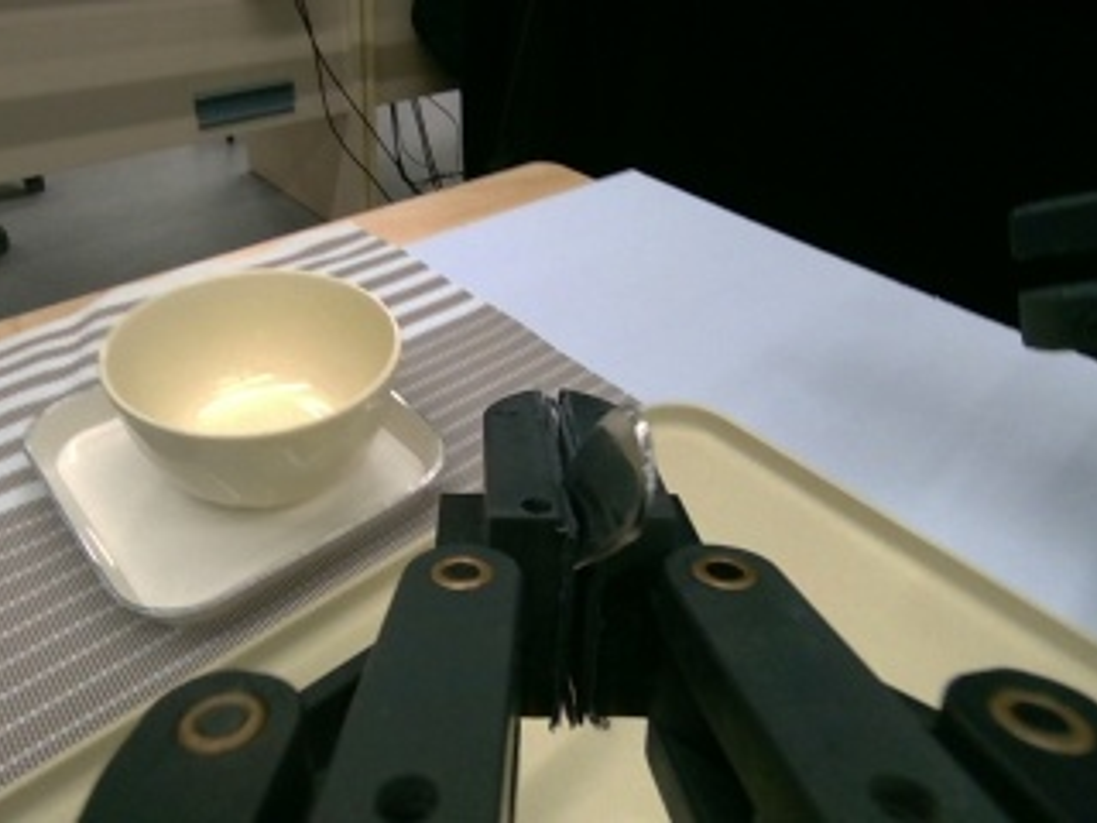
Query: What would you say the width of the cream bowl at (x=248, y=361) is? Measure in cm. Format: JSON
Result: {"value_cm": 11.1}
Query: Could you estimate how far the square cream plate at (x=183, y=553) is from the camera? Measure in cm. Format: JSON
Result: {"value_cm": 30.3}
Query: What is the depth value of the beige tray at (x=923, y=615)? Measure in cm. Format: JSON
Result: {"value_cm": 29.9}
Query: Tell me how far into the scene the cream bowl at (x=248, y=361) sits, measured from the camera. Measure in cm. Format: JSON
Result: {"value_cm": 35.7}
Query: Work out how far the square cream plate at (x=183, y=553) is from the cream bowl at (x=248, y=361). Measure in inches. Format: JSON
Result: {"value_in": 3.9}
